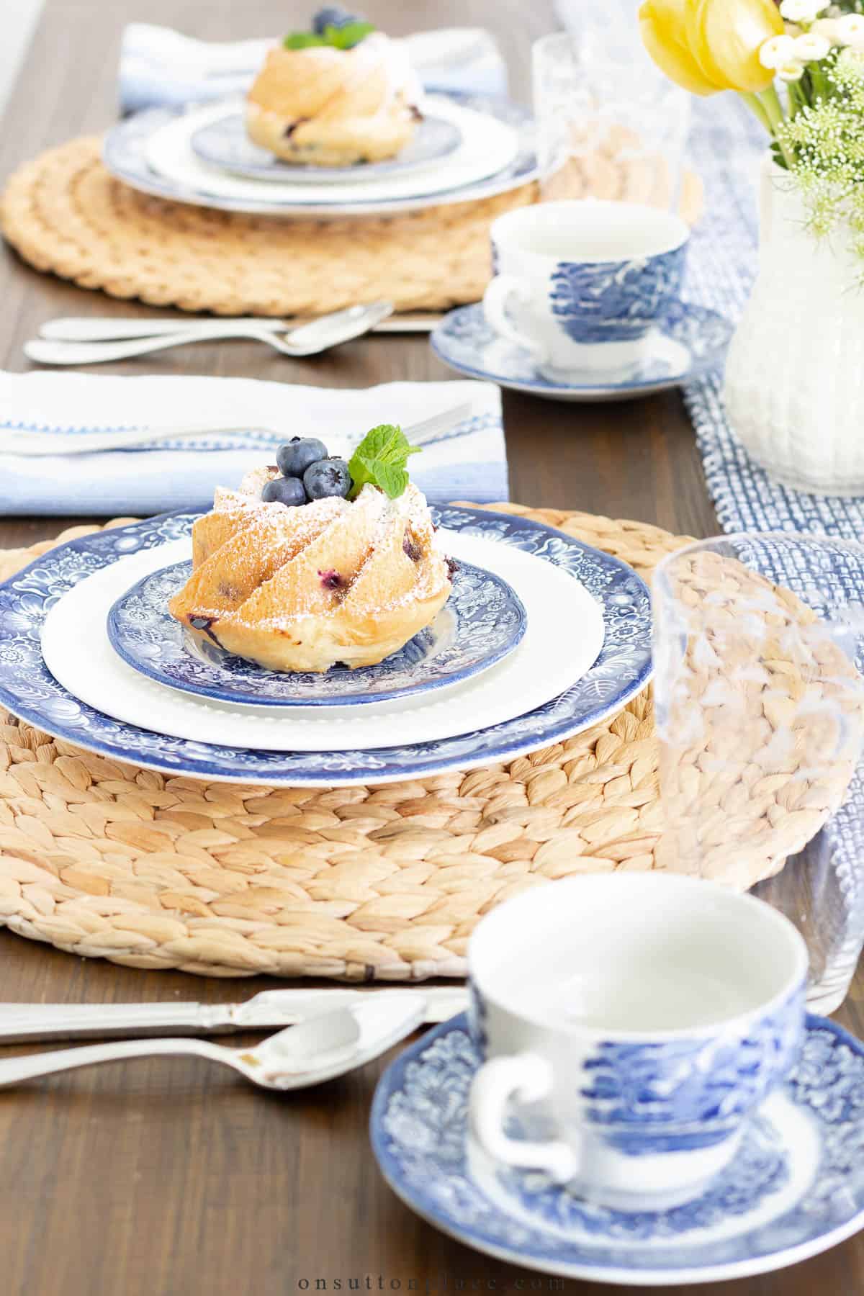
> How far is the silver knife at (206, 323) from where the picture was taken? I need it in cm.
129.8 cm
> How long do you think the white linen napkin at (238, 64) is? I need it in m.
0.252 m
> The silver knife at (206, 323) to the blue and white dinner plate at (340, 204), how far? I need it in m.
0.119 m
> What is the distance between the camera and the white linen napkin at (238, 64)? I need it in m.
1.674 m
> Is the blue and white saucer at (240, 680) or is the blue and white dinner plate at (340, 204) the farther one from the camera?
the blue and white dinner plate
